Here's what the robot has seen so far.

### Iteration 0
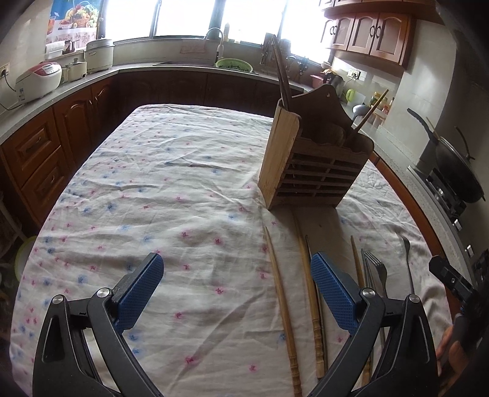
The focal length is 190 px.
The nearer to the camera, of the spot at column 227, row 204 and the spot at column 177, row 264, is the spot at column 177, row 264.
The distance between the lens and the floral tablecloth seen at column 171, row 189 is 26.4 cm.
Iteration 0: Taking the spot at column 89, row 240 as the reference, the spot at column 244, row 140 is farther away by 23.6 cm.
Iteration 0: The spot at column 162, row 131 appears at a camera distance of 38.8 cm.

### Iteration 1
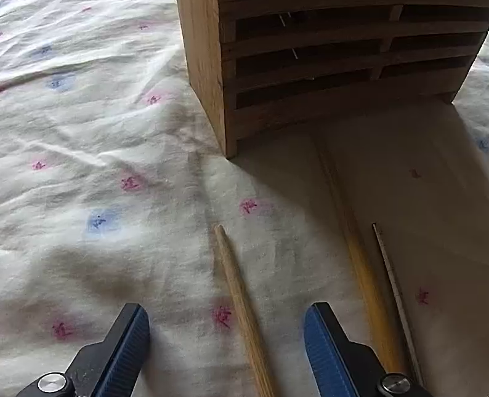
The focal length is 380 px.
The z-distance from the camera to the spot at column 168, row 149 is 16.0 cm.

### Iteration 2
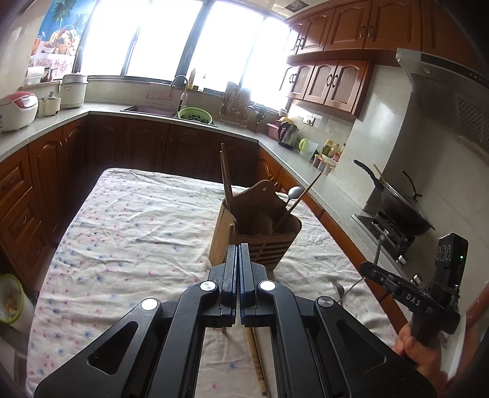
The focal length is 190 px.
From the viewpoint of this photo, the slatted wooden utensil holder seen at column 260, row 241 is 32.3 cm away.
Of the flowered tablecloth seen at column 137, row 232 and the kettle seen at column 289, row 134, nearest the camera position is the flowered tablecloth.
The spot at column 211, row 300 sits 7.8 cm from the camera.
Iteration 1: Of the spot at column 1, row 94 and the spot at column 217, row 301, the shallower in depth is the spot at column 217, row 301.
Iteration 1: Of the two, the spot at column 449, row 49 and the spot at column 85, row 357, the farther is the spot at column 449, row 49.
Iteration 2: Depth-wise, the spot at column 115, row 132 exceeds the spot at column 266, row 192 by 82.4 cm.
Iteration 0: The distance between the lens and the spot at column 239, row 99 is 126.0 cm.
